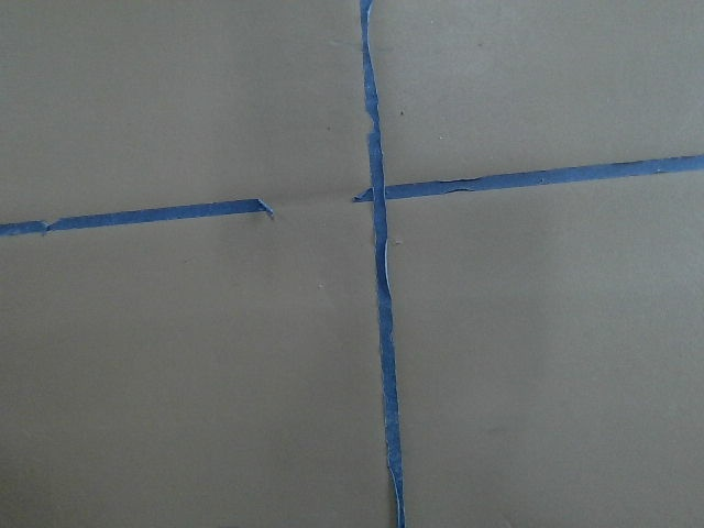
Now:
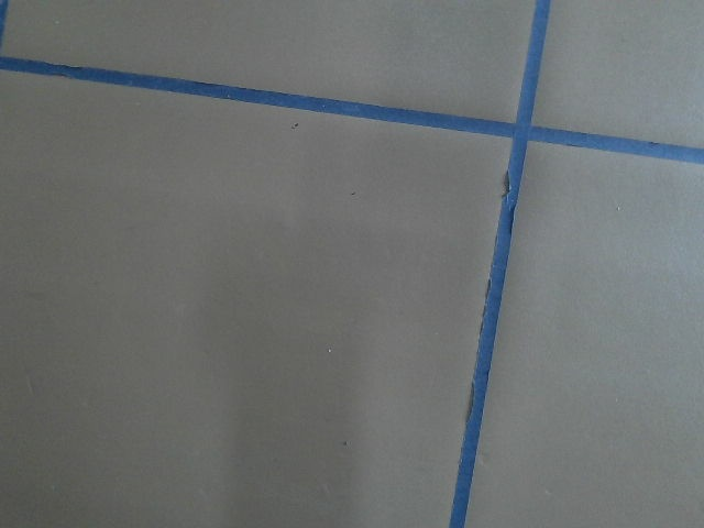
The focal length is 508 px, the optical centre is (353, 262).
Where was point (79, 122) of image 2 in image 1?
[492, 234]
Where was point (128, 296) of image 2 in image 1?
[601, 409]
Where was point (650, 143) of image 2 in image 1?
out of view
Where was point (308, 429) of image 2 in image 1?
out of view
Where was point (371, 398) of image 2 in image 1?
out of view
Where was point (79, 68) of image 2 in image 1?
[477, 179]
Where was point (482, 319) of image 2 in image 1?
out of view
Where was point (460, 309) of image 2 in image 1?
out of view
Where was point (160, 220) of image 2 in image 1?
[615, 318]
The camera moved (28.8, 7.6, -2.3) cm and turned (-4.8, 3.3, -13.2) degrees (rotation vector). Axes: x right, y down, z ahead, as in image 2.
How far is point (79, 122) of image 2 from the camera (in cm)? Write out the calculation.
Match in image 1: (492, 234)
Lens distortion: small
With the camera's turn undone = (492, 234) rotated by (4.8, -3.3, 13.2) degrees = (469, 221)
Disparity in x = 469 - 79 = 390 px
Pixels from centre = 469 - 353 = 116 px
Depth = (focal length · move right - pixels from centre · move ahead) / disparity = (508 · 28.8 - 116 · (-2.3)) / 390 = (14630.4 - (-266.8)) / 390 = 14897.2 / 390 = 38.2 cm
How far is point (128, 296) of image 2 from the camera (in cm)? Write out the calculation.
Match in image 1: (601, 409)
Lens distortion: small
With the camera's turn undone = (601, 409) rotated by (4.8, -3.3, 13.2) degrees = (527, 408)
Disparity in x = 527 - 128 = 399 px
Pixels from centre = 527 - 353 = 174 px
Depth = (focal length · move right - pixels from centre · move ahead) / disparity = (508 · 28.8 - 174 · (-2.3)) / 399 = (14630.4 - (-400.2)) / 399 = 15030.6 / 399 = 37.7 cm
